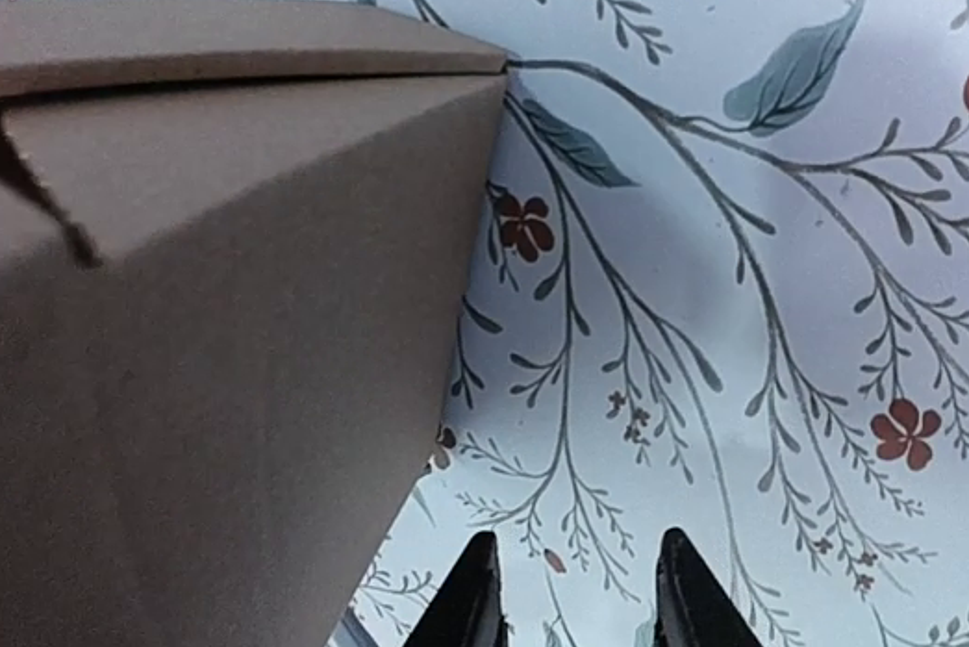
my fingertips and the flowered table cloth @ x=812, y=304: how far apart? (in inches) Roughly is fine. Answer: 2 inches
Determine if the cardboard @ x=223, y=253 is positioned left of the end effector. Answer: yep
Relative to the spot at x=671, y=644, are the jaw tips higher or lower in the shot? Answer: higher
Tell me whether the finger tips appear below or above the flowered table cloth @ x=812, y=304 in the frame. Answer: below
